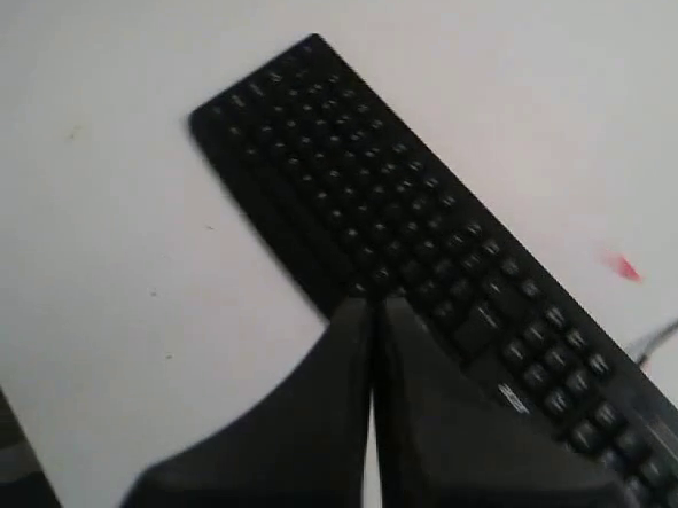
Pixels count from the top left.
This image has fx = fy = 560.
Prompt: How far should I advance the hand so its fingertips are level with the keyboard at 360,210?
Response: 0.294 m from the fingertips.

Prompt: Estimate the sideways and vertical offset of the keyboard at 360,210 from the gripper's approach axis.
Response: Shift 0.003 m to the left and 0.074 m down.

